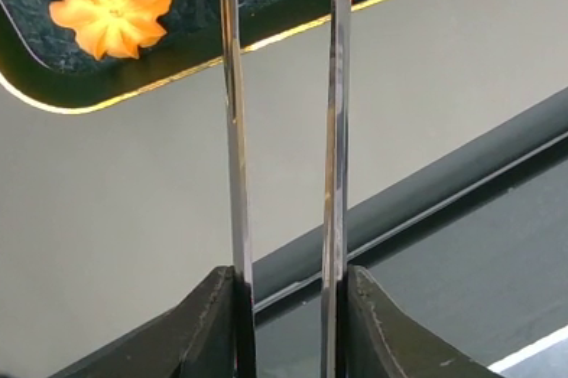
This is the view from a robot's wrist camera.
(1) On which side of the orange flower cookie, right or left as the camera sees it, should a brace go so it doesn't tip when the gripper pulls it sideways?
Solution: right
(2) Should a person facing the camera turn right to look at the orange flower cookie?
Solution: yes
